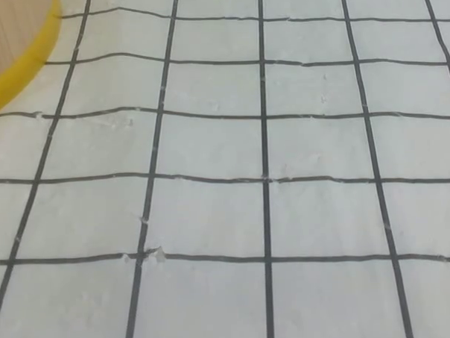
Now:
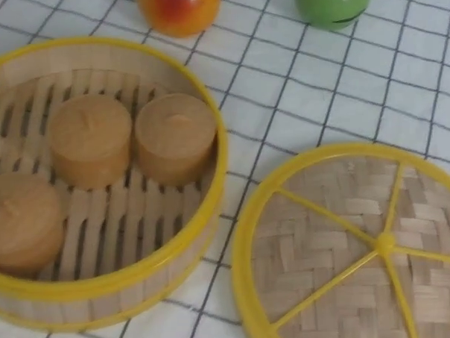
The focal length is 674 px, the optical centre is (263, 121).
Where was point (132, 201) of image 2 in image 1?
out of view
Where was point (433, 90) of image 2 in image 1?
out of view
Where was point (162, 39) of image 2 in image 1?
out of view
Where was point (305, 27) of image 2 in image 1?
out of view
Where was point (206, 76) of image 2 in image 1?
out of view
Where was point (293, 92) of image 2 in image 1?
out of view
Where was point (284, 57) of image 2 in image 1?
out of view
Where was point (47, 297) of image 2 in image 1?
out of view
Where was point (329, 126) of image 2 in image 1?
out of view
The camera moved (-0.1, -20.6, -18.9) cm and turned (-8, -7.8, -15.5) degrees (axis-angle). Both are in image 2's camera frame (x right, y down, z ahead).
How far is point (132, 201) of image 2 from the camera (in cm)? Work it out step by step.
Match in image 1: out of view, so can't triangulate
Depth by eye ≈ 52.8 cm
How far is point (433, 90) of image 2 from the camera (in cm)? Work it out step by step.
Match in image 1: out of view, so can't triangulate
Depth by eye ≈ 65.9 cm
